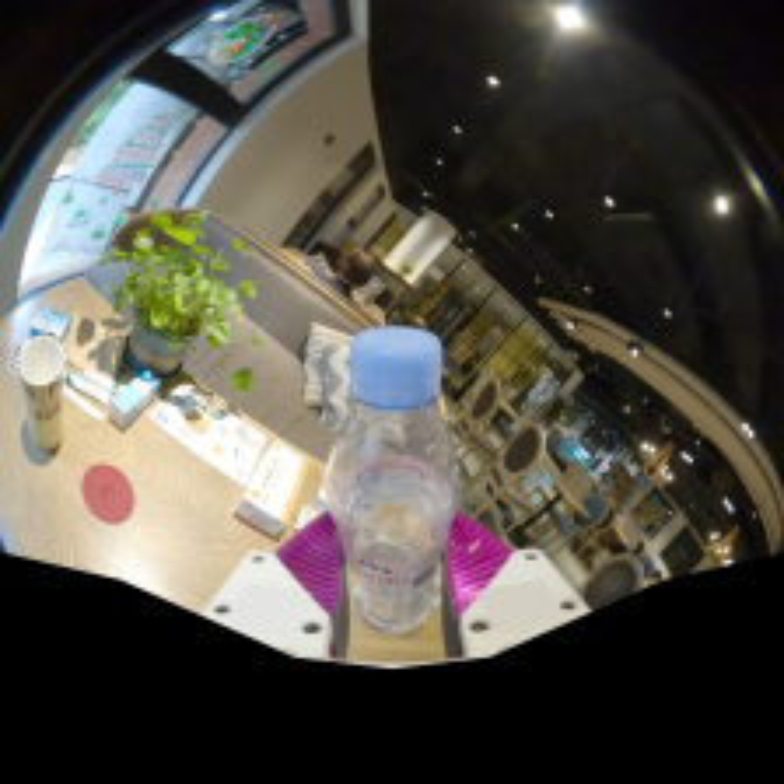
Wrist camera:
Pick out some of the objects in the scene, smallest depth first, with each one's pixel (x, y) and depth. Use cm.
1. potted green plant: [173, 285], 36.3 cm
2. white paper sheet: [229, 446], 48.9 cm
3. patterned cushion: [337, 355], 129.2 cm
4. patterned cushion: [320, 337], 134.7 cm
5. grey sofa: [271, 337], 139.1 cm
6. wooden chair: [526, 449], 230.3 cm
7. wooden chair: [600, 516], 261.8 cm
8. wooden chair: [481, 407], 300.8 cm

